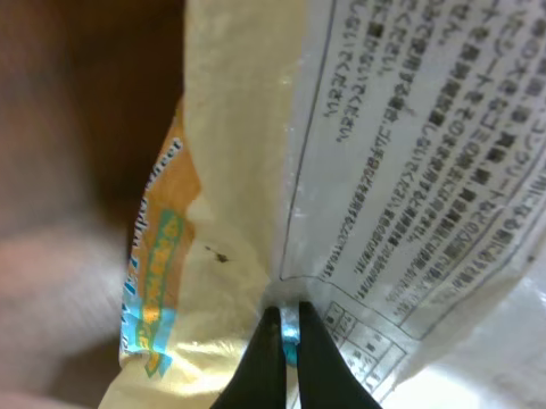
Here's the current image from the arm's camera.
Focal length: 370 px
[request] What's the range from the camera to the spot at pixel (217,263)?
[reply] Around 10.2 cm.
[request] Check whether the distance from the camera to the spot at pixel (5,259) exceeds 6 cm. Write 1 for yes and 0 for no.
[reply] 1
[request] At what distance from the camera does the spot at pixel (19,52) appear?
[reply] 8.2 cm from the camera.
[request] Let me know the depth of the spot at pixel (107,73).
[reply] Depth: 8.7 cm.
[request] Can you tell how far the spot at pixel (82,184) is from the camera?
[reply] Its depth is about 9.4 cm.
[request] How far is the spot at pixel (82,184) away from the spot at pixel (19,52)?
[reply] I'd say 3.2 cm.
